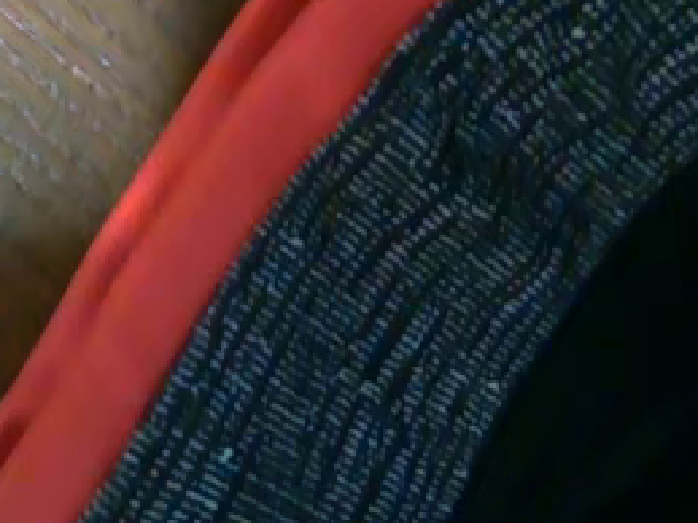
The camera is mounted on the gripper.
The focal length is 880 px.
how far away is point [138, 55] from the camera in this shot
A) 92mm
B) 141mm
-> A
Please compute the straight-line distance between point [111, 95] and point [578, 427].
A) 68mm
B) 22mm
C) 46mm
D) 32mm
-> A
How far is point [688, 308] located from point [95, 52]?
A) 224mm
B) 131mm
C) 77mm
-> C
In this picture, how far from the camera is point [688, 308]?
A) 329mm
B) 195mm
C) 116mm
D) 69mm
-> C
